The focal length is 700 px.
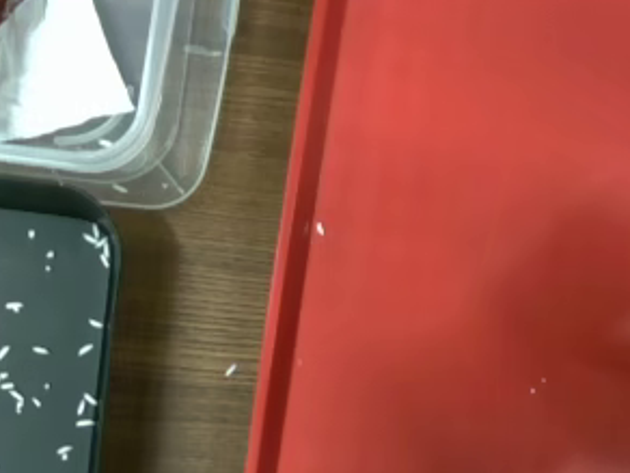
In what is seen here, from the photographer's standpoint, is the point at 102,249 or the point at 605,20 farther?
the point at 605,20

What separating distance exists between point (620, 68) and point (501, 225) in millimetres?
99

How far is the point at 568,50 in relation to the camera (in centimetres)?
33.0

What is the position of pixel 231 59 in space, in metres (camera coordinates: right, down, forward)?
(-0.035, -0.076, 0.314)

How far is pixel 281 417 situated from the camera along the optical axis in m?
0.307

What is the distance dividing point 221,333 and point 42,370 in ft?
0.240

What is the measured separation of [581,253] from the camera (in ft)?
1.074

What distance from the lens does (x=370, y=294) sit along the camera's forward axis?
314mm

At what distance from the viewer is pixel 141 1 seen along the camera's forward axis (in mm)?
307

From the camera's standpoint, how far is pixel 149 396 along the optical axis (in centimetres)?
30.3

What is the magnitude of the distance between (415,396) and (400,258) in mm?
64

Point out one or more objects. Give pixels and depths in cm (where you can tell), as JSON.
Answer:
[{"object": "clear tub", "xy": [182, 93]}, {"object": "black tray", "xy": [63, 331], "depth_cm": 29.8}]

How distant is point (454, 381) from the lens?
317 mm

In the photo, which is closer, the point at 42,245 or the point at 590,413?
the point at 42,245

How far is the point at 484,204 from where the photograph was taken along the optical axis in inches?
12.69

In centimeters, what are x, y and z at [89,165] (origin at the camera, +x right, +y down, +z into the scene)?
(-8.9, -2.8, 29.3)

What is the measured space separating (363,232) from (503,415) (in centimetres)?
10.9
